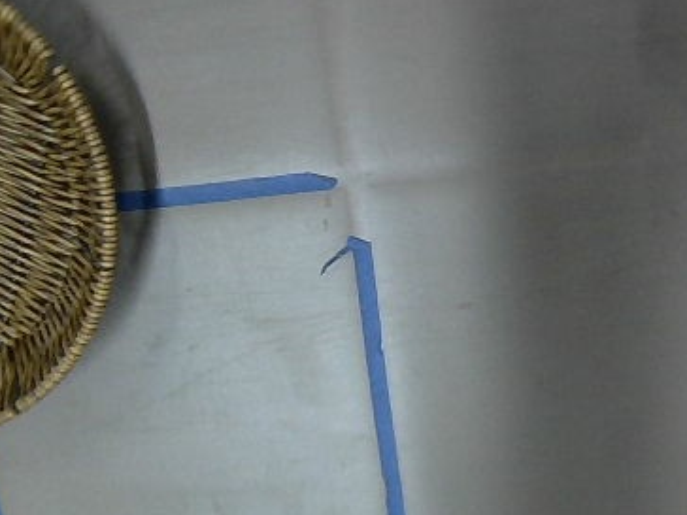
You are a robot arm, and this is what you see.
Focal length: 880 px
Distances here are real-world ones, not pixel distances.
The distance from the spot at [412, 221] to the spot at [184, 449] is 18.5cm.
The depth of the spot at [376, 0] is 43.1cm.
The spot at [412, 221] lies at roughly 45.4cm from the camera.
